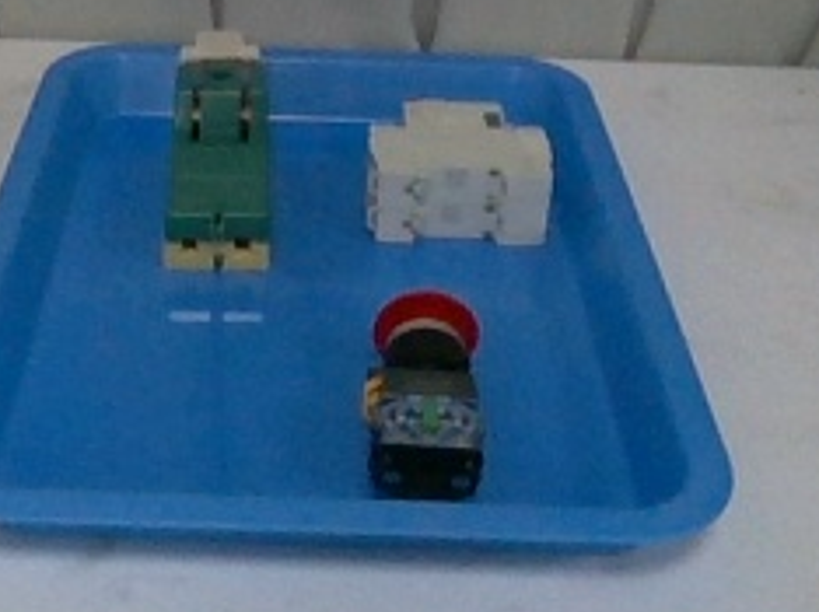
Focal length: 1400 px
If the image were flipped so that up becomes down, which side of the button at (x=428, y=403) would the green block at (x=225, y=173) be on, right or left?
Left
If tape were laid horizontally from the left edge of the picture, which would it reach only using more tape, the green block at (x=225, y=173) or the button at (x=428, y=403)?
The button
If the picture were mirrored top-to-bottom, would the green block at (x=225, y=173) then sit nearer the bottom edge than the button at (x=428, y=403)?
Yes
